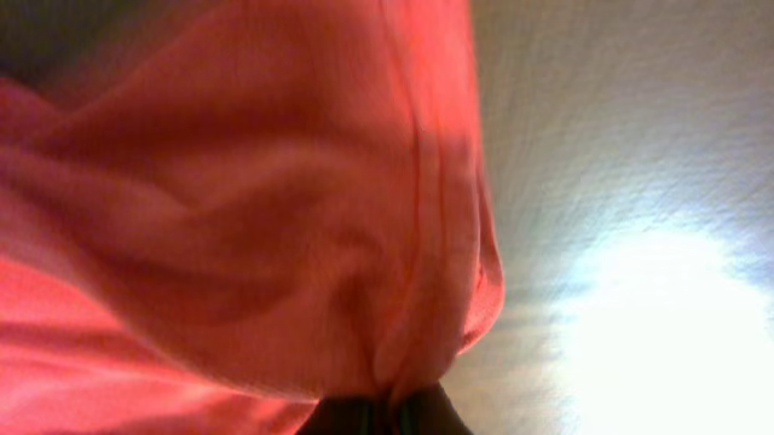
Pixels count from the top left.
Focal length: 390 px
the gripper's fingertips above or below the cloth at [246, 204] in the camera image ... below
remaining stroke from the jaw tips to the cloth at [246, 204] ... 3.5 centimetres
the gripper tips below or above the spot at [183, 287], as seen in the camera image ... below
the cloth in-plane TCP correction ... left: 4.1 centimetres, then up: 2.6 centimetres
